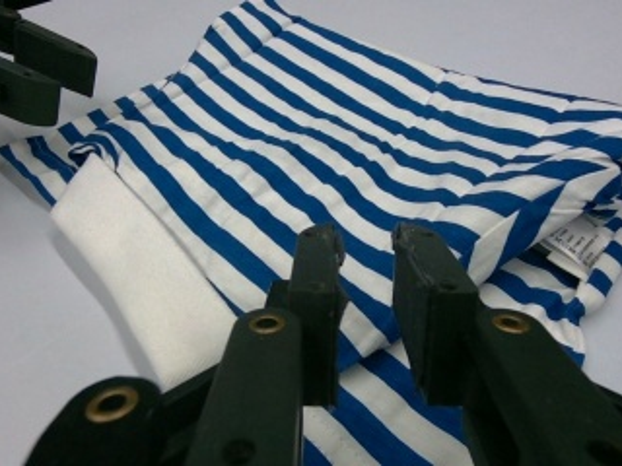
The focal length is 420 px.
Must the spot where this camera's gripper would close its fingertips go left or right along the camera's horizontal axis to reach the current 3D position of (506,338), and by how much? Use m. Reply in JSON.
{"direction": "right", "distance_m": 0.017}

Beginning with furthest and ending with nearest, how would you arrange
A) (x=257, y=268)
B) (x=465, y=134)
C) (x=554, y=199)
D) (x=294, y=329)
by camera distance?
(x=465, y=134) > (x=257, y=268) > (x=554, y=199) > (x=294, y=329)

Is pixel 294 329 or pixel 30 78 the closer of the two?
pixel 294 329

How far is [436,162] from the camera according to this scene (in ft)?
0.641

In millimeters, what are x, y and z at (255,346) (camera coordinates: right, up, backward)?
(-8, -18, -65)

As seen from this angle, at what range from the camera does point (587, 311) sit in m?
0.143

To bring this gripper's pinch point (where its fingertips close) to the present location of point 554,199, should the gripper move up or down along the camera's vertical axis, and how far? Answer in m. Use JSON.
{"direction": "up", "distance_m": 0.020}

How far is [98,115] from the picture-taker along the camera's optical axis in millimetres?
272

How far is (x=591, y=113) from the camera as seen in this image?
0.582ft

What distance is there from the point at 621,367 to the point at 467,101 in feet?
0.478

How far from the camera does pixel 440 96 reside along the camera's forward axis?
0.230m

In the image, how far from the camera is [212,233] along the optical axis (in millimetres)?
179

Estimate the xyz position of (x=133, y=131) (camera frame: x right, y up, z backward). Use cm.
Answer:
(-9.6, 5.6, -23.3)

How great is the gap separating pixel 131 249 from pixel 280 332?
0.122 metres

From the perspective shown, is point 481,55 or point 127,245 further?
point 481,55

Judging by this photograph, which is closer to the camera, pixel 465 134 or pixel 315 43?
pixel 465 134

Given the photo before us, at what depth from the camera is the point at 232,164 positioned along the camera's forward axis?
0.203 metres

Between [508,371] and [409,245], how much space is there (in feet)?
0.128

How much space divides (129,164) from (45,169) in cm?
5.6

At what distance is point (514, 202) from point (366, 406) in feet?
0.280

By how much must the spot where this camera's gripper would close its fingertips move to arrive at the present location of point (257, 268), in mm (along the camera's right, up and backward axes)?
(-34, -5, -52)

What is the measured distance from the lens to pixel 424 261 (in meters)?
0.085

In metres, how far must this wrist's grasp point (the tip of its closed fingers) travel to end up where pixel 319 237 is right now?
0.017

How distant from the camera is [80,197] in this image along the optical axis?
0.194 metres

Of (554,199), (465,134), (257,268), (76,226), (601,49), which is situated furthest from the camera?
(601,49)

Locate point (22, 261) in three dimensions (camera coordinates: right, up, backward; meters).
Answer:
(-0.129, -0.013, -0.193)
